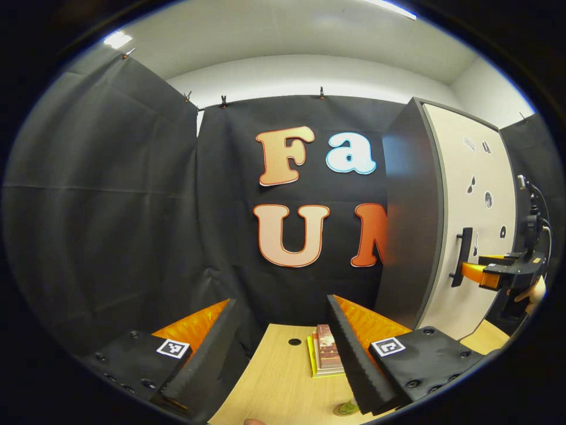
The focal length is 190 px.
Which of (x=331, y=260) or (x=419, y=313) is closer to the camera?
(x=419, y=313)

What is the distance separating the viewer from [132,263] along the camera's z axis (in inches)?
17.16

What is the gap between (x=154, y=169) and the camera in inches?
23.18

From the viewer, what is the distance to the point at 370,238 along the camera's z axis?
2.504 feet

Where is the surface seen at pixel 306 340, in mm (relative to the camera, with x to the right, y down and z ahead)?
(104, 633, 637)

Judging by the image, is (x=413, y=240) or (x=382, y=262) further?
(x=382, y=262)

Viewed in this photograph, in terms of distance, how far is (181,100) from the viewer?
2.360 ft

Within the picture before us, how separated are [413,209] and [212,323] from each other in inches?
21.61

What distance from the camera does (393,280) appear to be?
52.4 cm

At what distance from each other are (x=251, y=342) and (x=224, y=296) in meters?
0.461

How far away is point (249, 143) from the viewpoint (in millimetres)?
905

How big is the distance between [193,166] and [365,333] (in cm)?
98.5

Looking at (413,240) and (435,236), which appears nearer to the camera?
(435,236)

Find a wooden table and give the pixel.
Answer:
[276, 383]

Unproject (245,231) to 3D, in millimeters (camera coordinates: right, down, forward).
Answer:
(-178, 100, 879)

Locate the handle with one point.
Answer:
(461, 257)

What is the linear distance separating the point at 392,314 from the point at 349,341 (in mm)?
585

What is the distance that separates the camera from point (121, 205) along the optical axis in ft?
1.396

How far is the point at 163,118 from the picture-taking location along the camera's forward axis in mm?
606

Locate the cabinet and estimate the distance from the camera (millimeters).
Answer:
(411, 236), 443 millimeters
